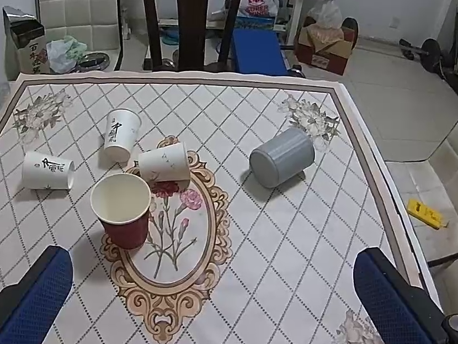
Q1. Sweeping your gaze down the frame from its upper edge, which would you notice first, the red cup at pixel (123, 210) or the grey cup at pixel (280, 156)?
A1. the grey cup

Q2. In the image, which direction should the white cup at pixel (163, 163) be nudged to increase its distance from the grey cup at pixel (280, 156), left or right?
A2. left

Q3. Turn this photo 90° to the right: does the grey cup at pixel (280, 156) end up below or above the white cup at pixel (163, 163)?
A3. below

